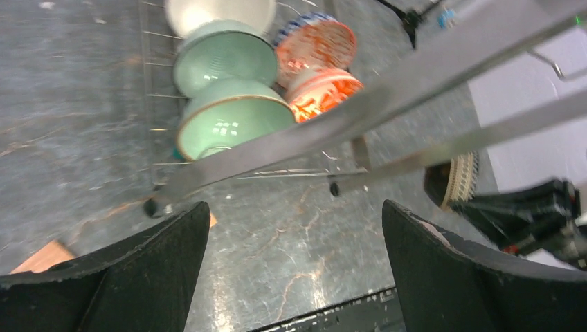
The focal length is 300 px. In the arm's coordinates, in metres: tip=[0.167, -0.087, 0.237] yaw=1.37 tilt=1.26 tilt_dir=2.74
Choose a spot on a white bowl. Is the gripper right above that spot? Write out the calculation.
White bowl: pixel (190, 13)
Going straight down, the gripper lands at: (189, 238)
Gap right in the picture ≈ -0.040 m
Gap up in the picture ≈ 0.234 m
Picture right, in the arm's axes = (cos(yaw), sin(yaw)) = (cos(1.37), sin(1.37)) = (0.199, 0.980)
Picture up, in the arm's axes = (-sin(yaw), cos(yaw)) = (-0.980, 0.199)
Move = gap right × picture right + gap up × picture up = -0.040 × (0.199, 0.980) + 0.234 × (-0.980, 0.199) = (-0.237, 0.007) m
Target = tip + move = (0.167, -0.087) + (-0.237, 0.007) = (-0.070, -0.080) m
Length of the move = √((-0.237)² + 0.007²) = 0.237 m
Lined up (within 0.02 m)? 0.237 ≥ 0.02, so no
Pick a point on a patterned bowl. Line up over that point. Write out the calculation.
Patterned bowl: pixel (314, 41)
Going straight down, the gripper lands at: (189, 238)
Gap right in the picture ≈ 0.104 m
Gap up in the picture ≈ 0.236 m
Picture right, in the arm's axes = (cos(yaw), sin(yaw)) = (cos(1.37), sin(1.37)) = (0.199, 0.980)
Picture up, in the arm's axes = (-sin(yaw), cos(yaw)) = (-0.980, 0.199)
Move = gap right × picture right + gap up × picture up = 0.104 × (0.199, 0.980) + 0.236 × (-0.980, 0.199) = (-0.211, 0.149) m
Target = tip + move = (0.167, -0.087) + (-0.211, 0.149) = (-0.044, 0.062) m
Length of the move = √((-0.211)² + 0.149²) = 0.258 m
Already lined up (within 0.02 m)? 0.258 ≥ 0.02, so no
